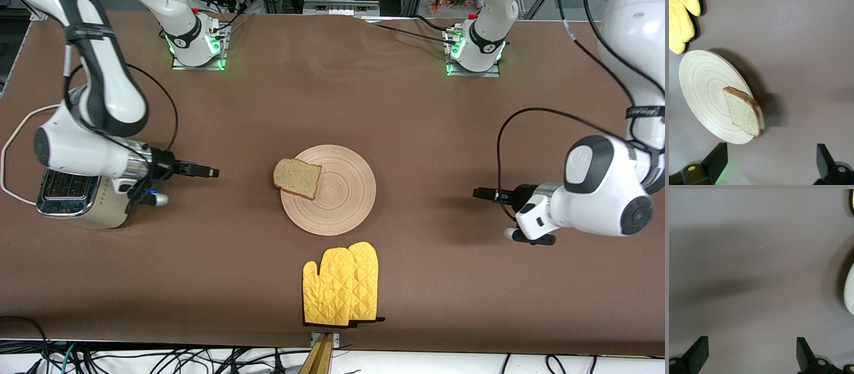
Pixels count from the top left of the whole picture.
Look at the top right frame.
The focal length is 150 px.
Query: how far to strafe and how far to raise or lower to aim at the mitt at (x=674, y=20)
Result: left: 27.6 cm, up: 22.1 cm
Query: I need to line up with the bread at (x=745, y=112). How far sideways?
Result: left: 7.7 cm
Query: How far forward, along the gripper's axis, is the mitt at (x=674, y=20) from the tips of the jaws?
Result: roughly 26.7 cm
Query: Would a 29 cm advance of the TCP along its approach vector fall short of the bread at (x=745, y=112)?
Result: no
